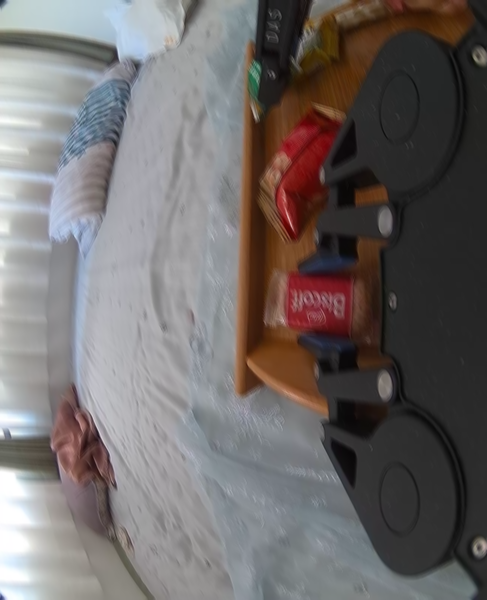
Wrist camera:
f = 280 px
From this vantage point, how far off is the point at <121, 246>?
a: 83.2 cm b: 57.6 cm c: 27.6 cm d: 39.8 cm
b: 57.6 cm
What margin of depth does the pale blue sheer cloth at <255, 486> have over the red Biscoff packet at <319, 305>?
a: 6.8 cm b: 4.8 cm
b: 4.8 cm
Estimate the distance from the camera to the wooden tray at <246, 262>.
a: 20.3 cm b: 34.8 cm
a: 20.3 cm
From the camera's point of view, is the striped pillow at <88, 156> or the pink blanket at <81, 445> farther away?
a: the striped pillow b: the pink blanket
a: the striped pillow
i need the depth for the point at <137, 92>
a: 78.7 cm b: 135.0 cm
a: 78.7 cm
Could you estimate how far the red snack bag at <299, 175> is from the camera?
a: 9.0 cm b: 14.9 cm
b: 14.9 cm
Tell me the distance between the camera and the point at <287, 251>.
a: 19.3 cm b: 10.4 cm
a: 19.3 cm
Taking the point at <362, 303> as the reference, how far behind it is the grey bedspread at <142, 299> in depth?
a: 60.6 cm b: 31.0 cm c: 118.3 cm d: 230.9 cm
b: 31.0 cm
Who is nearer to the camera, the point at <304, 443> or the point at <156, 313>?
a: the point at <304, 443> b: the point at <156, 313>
a: the point at <304, 443>
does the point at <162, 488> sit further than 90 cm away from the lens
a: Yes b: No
b: No
